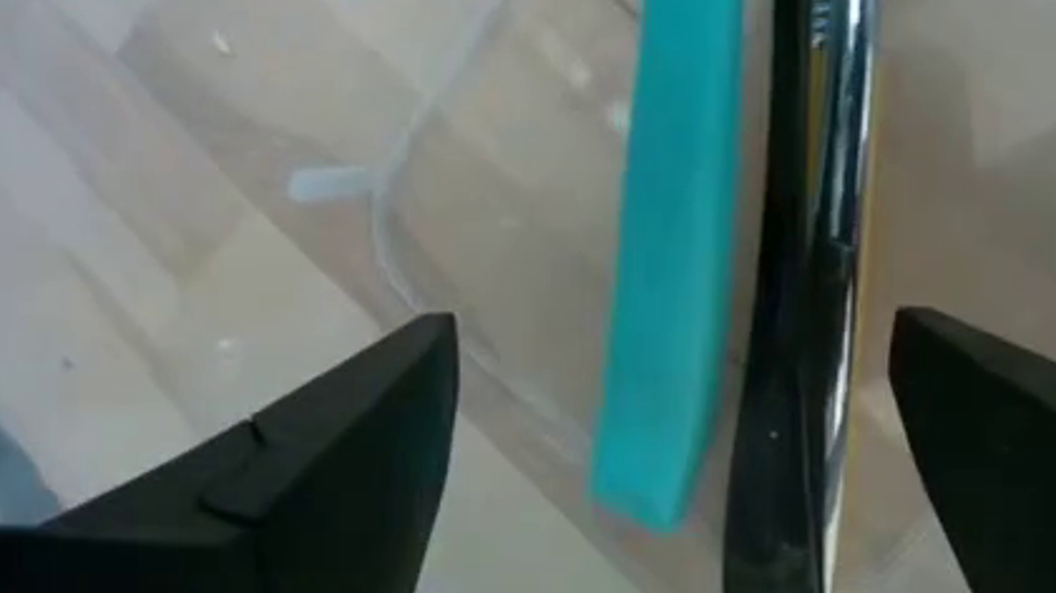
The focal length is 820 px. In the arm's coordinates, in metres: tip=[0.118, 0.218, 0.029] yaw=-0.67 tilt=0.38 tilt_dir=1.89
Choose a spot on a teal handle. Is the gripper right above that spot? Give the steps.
Teal handle: at (680, 192)
Spot straight below the gripper: (715, 333)
Gap right in the image ≈ -0.004 m
Gap up in the image ≈ 0.021 m
Image right, in the arm's axes = (cos(yaw), sin(yaw)) = (cos(-0.67), sin(-0.67)) = (0.784, -0.621)
Image up, in the arm's axes = (-sin(yaw), cos(yaw)) = (0.621, 0.784)
Move = gap right · image right + gap up · image up = -0.004 · (0.784, -0.621) + 0.021 · (0.621, 0.784) = (0.010, 0.019) m
New position = tip + move = (0.118, 0.218) + (0.010, 0.019) = (0.128, 0.237) m
Distance to move = √(0.010² + 0.019²) = 0.021 m
Lined up (within 0.02 m)? 0.021 ≥ 0.02, so no
